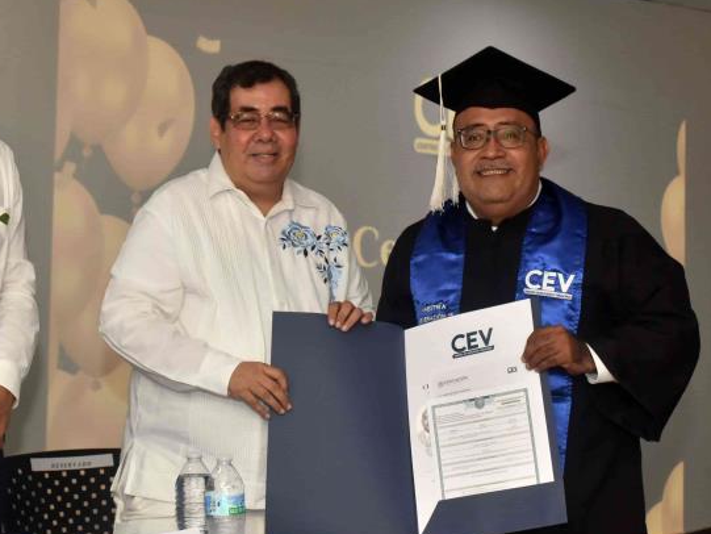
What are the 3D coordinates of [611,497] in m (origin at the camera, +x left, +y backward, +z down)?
(-0.52, -2.69, 0.47)

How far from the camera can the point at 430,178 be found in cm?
598

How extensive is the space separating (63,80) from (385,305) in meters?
2.07

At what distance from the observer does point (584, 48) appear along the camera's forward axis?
675 centimetres

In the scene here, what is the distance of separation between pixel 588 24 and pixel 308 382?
4.54 meters

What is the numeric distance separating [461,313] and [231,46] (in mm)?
2733

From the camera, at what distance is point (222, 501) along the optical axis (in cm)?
245

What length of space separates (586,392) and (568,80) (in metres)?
4.09

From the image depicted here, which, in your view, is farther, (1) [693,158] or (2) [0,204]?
(1) [693,158]

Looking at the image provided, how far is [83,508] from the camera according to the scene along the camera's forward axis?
12.2 feet

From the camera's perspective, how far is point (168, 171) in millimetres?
4950

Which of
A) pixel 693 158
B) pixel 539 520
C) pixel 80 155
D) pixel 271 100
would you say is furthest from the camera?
pixel 693 158

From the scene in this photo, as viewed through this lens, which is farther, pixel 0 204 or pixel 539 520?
pixel 0 204

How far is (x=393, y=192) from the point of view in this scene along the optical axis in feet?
19.1

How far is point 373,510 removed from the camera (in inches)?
103

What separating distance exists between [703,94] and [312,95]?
9.75 ft

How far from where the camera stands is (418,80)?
5898 millimetres

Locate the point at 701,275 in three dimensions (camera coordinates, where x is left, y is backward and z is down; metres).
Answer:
(-1.93, -7.41, 0.05)

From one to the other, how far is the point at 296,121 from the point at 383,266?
268cm

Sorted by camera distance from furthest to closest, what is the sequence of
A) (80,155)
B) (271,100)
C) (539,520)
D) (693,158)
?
1. (693,158)
2. (80,155)
3. (271,100)
4. (539,520)

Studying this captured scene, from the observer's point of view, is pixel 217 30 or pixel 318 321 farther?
pixel 217 30

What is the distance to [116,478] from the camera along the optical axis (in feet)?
10.0

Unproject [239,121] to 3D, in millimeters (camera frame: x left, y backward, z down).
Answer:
(261, -3033, -328)
